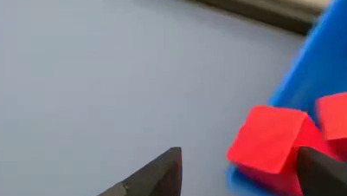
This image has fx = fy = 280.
Q: Which of the pink-red cube near 273,138 and the surface at 44,132 is the camera farther from?
[A] the surface at 44,132
[B] the pink-red cube near 273,138
A: A
Q: How far off is the surface at 297,124 from whoever took this picture?
[A] 22.9 cm
[B] 7.5 cm
[C] 15.8 cm
[D] 10.9 cm
A: D
Q: Between the surface at 43,54 and the surface at 202,99, which is further from where the shot was taken?
[A] the surface at 202,99
[B] the surface at 43,54
A: B
Q: What's the distance to the surface at 258,76 from the camera position?
[A] 20.3 cm
[B] 34.0 cm
[C] 95.3 cm
[D] 56.9 cm
A: A
